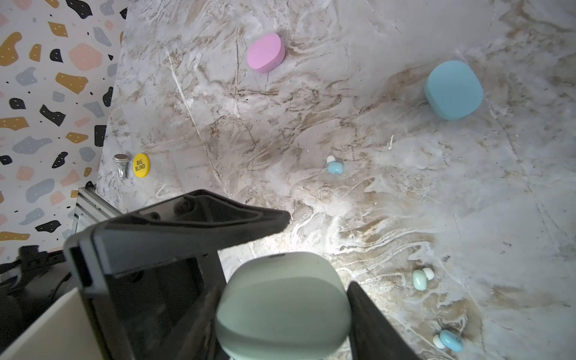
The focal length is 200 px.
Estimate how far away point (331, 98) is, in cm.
28.9
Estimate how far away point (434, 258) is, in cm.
24.4
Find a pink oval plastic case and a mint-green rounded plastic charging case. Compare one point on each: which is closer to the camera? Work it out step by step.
Pink oval plastic case: at (266, 53), depth ≈ 30.1 cm
Mint-green rounded plastic charging case: at (281, 305), depth ≈ 8.1 cm
Comparison: 8.1 < 30.1
Closer to the camera: mint-green rounded plastic charging case
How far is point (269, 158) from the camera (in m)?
0.328
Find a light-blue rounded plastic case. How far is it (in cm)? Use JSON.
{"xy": [453, 90], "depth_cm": 21.6}
